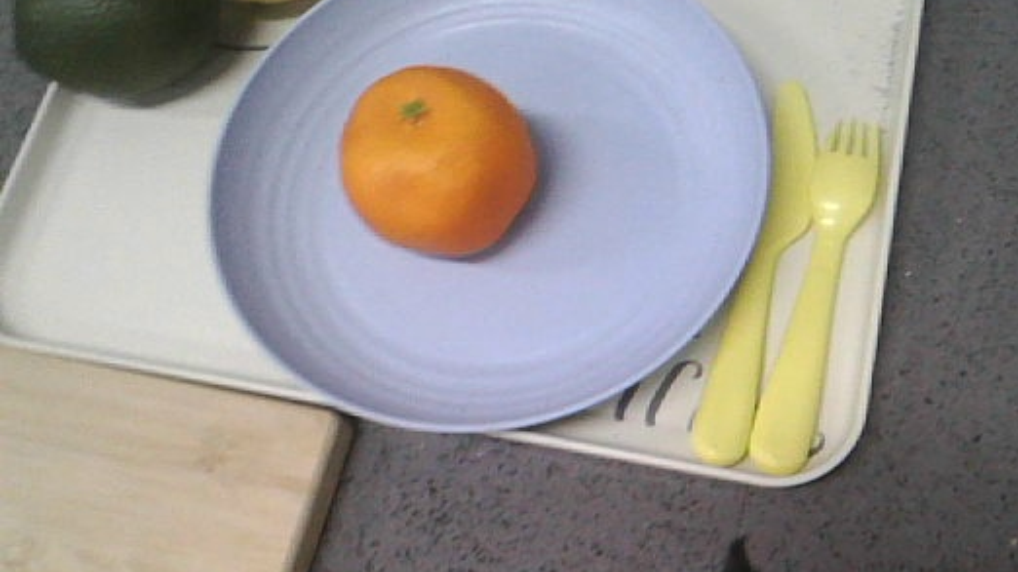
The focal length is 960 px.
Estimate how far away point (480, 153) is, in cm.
34.2
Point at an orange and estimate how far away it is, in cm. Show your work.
Position in the image: (439, 157)
Opposite edges: (350, 117), (525, 204)
Apparent size = sqrt((525 - 350)**2 + (204 - 117)**2) = 195 px
True size ~ 7.1 cm
Distance = focal length * true size / apparent size = 960 * 7.1 / 195 = 35.0 cm
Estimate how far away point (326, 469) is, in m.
0.363
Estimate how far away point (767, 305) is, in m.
0.372
